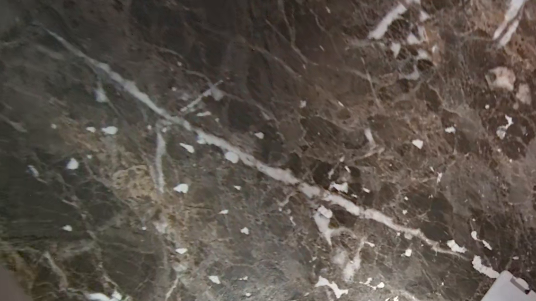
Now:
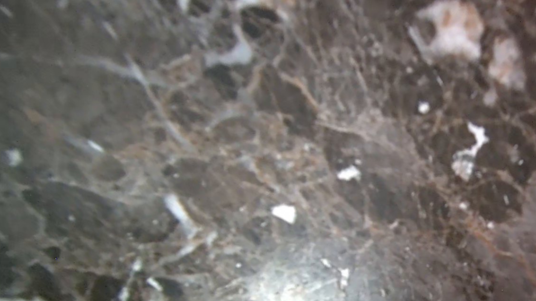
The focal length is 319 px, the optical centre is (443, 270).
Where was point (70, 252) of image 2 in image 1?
[312, 148]
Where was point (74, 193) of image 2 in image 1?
[323, 122]
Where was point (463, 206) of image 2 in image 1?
[499, 150]
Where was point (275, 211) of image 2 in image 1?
[413, 142]
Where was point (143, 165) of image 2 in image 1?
[359, 114]
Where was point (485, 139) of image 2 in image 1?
[511, 122]
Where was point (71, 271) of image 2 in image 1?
[309, 158]
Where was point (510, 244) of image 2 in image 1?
[519, 170]
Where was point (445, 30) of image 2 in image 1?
[500, 78]
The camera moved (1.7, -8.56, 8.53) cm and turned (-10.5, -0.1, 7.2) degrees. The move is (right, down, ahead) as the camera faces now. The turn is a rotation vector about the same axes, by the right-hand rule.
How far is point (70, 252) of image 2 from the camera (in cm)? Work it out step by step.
Same point in image 1: (312, 148)
Lens distortion: small, but non-square pixels can throw off triangulation
Estimated depth: about 8.9 cm
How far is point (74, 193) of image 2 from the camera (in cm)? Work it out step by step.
Same point in image 1: (323, 122)
Lens distortion: small, but non-square pixels can throw off triangulation
Estimated depth: about 8.5 cm
